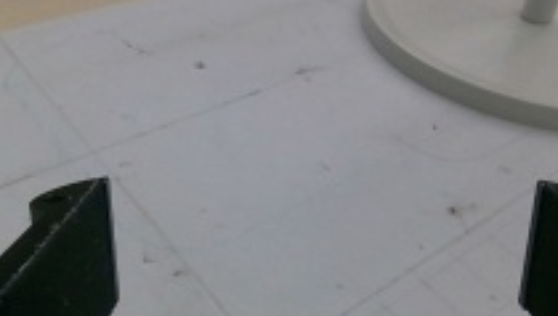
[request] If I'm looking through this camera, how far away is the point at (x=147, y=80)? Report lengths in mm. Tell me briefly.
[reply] 300 mm.
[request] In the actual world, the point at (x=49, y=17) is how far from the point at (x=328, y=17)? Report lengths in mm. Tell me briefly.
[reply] I'd say 170 mm.
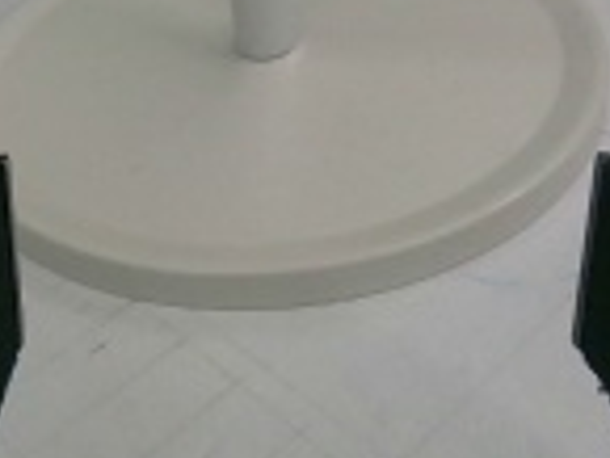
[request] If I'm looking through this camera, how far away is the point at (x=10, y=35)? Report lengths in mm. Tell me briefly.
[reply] 314 mm.
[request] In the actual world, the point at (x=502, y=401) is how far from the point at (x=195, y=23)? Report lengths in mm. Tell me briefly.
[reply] I'd say 172 mm.
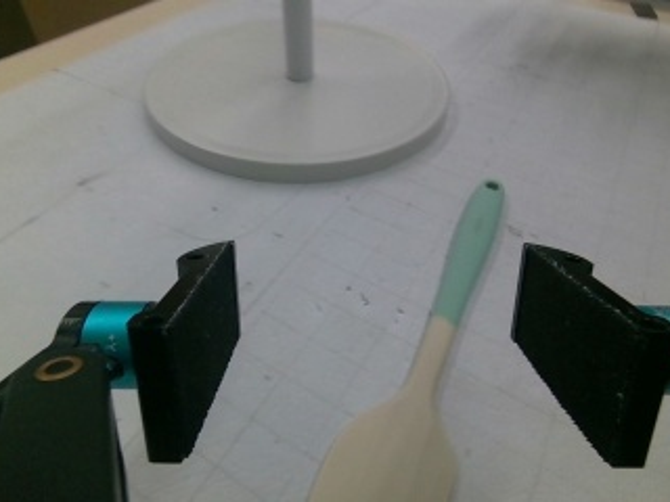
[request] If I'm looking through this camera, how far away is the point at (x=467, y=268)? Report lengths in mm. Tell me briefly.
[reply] 217 mm.
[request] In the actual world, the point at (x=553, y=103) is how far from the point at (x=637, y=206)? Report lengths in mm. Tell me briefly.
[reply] I'd say 113 mm.
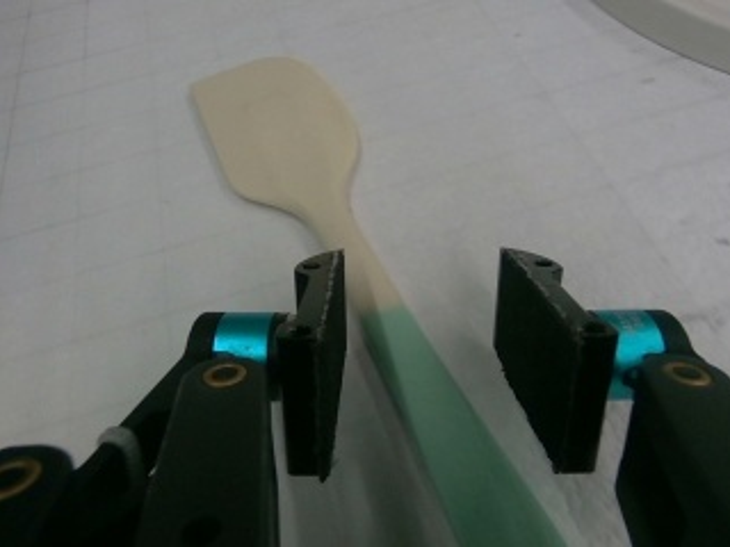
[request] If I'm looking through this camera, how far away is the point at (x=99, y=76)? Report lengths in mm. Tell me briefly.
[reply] 176 mm.
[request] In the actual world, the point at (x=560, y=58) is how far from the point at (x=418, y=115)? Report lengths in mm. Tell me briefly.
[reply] I'd say 51 mm.
